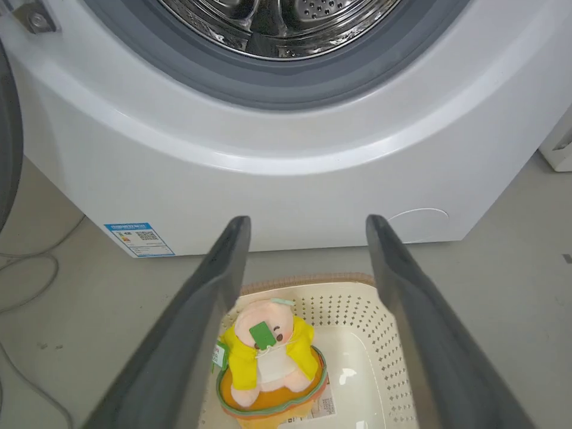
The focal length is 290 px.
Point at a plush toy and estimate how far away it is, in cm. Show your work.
Location: (267, 338)
Edge pixels: (261, 301), (277, 388)
Size in the image = sqrt((277 - 261)^2 + (388 - 301)^2) = 88 px
Physical size: about 10.6 cm
Distance from the camera = focal length * physical size / size in the image = 290 * 10.6 / 88 = 34.9 cm
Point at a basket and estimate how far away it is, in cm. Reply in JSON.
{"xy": [339, 305], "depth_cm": 41.9}
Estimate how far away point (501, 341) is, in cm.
46.1
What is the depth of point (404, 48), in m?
0.265
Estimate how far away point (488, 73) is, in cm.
28.4
